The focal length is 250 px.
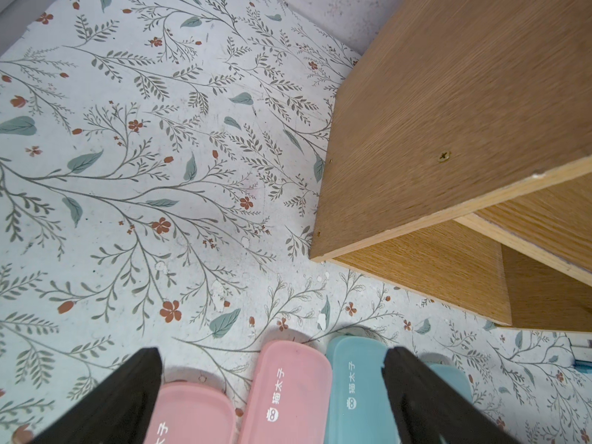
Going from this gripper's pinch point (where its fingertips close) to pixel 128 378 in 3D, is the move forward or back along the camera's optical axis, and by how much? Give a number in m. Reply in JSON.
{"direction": "back", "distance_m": 0.023}

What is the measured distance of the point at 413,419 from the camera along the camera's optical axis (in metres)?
0.08

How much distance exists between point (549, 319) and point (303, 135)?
14.65 inches

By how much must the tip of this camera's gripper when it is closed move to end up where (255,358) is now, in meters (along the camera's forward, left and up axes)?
(0.139, 0.033, -0.072)

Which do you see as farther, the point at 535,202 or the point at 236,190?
the point at 236,190

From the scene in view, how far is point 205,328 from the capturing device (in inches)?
8.83

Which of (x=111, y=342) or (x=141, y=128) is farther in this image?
(x=141, y=128)

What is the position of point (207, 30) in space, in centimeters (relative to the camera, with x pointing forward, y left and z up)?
(31.7, 11.7, 23.6)

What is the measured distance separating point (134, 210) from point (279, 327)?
0.577ft

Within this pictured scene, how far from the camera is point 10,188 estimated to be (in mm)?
191

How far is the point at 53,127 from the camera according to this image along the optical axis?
215 millimetres

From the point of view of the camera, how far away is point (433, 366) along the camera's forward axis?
30.6 centimetres

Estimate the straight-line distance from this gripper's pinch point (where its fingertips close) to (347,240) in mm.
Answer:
143

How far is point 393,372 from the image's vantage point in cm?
9.5

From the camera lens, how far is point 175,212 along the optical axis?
240 mm

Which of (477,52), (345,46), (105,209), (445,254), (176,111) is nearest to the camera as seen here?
(477,52)

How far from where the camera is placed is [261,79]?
33.0 centimetres

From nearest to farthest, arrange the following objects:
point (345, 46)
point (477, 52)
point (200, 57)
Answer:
point (477, 52), point (200, 57), point (345, 46)

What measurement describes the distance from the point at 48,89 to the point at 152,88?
9.2 centimetres

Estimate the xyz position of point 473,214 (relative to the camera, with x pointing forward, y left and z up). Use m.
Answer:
(0.142, -0.096, 0.004)

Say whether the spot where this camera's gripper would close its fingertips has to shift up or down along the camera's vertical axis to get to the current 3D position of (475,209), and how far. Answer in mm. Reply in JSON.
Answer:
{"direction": "up", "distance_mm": 56}

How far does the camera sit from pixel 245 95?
0.31 m

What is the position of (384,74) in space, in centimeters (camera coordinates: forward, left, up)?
(25.7, -8.9, 14.0)

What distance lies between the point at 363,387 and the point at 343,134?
10.23 inches

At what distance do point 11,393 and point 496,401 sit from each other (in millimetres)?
496

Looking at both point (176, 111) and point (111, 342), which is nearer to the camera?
point (111, 342)

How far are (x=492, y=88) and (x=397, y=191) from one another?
7.2cm
